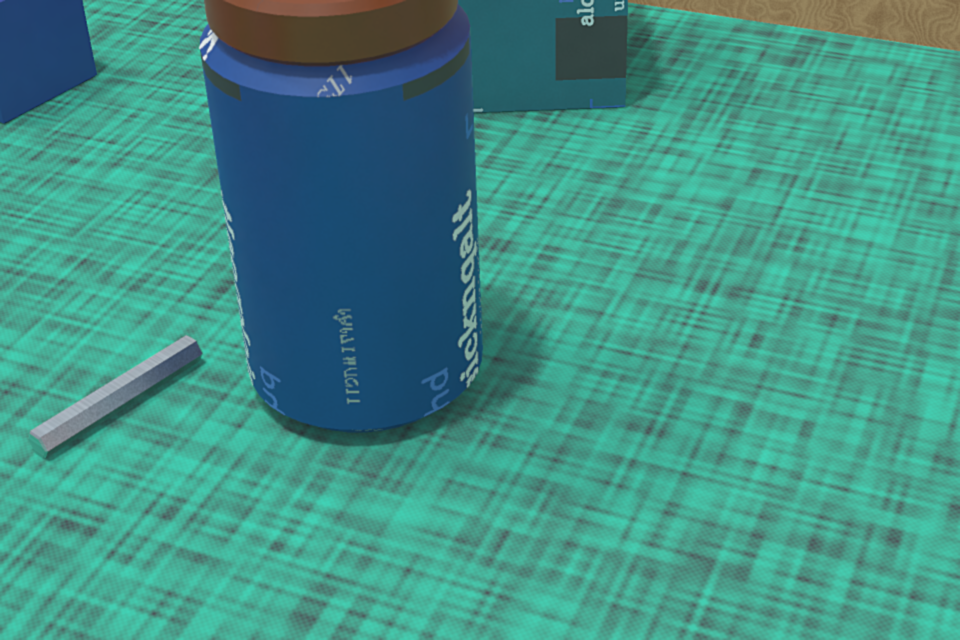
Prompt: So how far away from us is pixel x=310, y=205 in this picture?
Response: 36.7 cm

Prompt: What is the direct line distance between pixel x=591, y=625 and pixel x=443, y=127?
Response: 11.9 cm

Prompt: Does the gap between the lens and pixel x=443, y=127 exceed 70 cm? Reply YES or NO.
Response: NO

